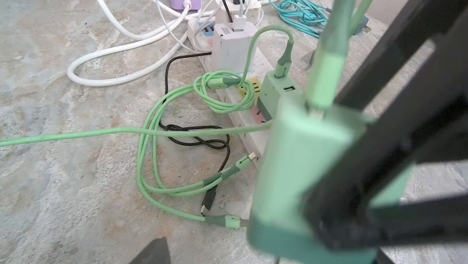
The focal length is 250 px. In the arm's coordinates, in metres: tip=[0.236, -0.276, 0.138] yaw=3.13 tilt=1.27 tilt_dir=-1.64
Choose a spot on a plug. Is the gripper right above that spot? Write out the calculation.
Plug: at (308, 179)
Where the gripper would land: (256, 252)
Error right in the image: about 0.009 m
Error up in the image: about 0.005 m
Image right, in the arm's axes = (cos(yaw), sin(yaw)) = (cos(3.13), sin(3.13)) = (-1.000, 0.012)
Image up, in the arm's axes = (-sin(yaw), cos(yaw)) = (-0.012, -1.000)
Move = error right * image right + error up * image up = 0.009 * (-1.000, 0.012) + 0.005 * (-0.012, -1.000) = (-0.009, -0.005) m
Goal = tip + move = (0.236, -0.276) + (-0.009, -0.005) = (0.227, -0.281) m
Length of the move = sqrt((-0.009)^2 + (-0.005)^2) = 0.010 m
Lined up (within 0.02 m)? 0.010 < 0.02, so yes
